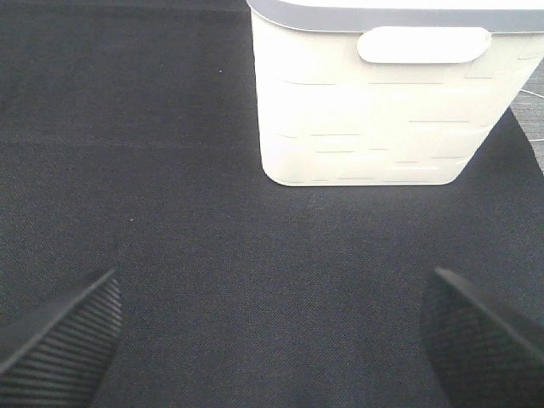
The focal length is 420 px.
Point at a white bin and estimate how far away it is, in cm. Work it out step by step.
Position in the image: (365, 128)
Edge pixels: (257, 93), (517, 93)
Size in the image = 517 − 257 = 260 px
Actual size ≈ 21.4 cm
Distance = focal length × actual size / size in the image = 420 × 21.4 / 260 = 34.6 cm
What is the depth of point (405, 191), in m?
0.456
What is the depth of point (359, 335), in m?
0.358
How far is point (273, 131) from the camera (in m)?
0.390
